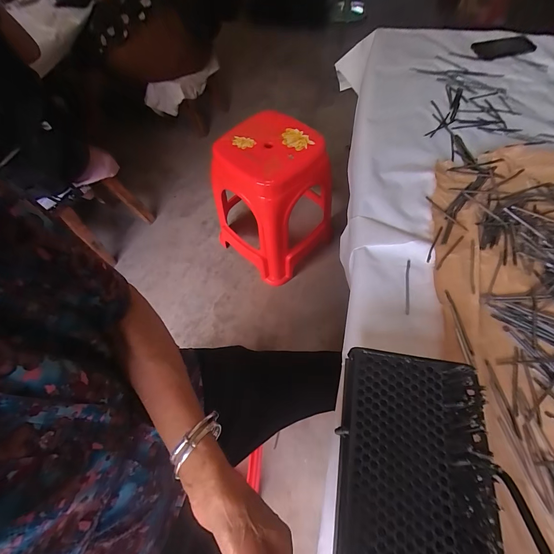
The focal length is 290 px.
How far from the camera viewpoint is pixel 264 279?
1144mm

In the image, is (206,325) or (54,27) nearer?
(206,325)

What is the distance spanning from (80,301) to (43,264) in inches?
2.10

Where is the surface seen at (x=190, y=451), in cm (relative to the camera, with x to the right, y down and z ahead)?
(-8.2, 16.5, 27.5)

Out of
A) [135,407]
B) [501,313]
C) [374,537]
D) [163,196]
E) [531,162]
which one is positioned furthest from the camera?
[163,196]

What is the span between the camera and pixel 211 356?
0.51 metres

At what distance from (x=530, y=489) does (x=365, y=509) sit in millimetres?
229

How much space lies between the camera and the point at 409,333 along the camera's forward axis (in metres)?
0.45

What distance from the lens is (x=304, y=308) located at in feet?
3.57

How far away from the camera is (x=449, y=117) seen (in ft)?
2.17

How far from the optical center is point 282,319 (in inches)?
42.95

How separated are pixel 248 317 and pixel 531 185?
2.878ft

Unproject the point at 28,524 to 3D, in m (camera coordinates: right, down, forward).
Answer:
(-0.178, 0.178, 0.208)

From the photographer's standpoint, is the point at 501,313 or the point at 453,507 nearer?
the point at 453,507

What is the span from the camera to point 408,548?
0.897ft

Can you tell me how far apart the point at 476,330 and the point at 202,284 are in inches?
37.02

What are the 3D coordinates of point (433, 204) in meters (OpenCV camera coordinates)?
(0.299, -0.140, 0.555)

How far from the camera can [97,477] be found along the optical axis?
27.2 centimetres

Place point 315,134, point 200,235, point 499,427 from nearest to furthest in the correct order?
point 499,427 < point 315,134 < point 200,235

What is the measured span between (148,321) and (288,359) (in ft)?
0.87

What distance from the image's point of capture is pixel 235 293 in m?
1.17

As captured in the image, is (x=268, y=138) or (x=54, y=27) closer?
(x=268, y=138)

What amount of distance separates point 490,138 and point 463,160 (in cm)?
9.6
